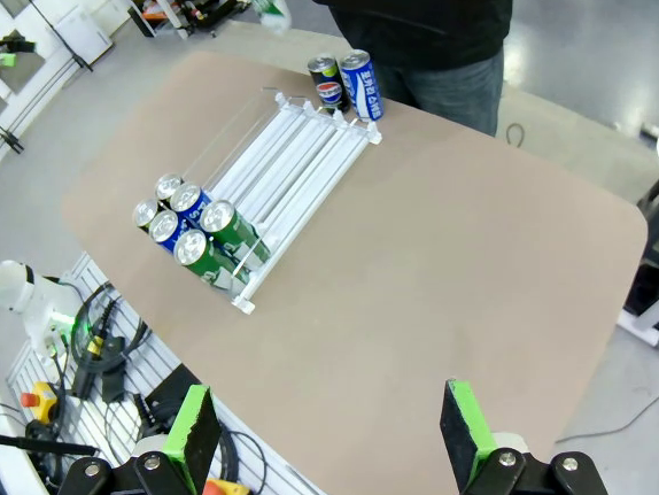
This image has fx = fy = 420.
Input: The spot at (122, 319) nearer to the lens than the spot at (455, 137)?
Output: No
Input: Which object, the spot at (626, 176) or the spot at (601, 283), has more distance to the camera?
Output: The spot at (626, 176)
Input: How far does the spot at (300, 109) lie from the point of view of this shot, in cm?
Output: About 79.7 cm
Input: Between the spot at (230, 492) and the spot at (657, 448), how much farther out is the latter, in cm?
Output: About 39.3 cm
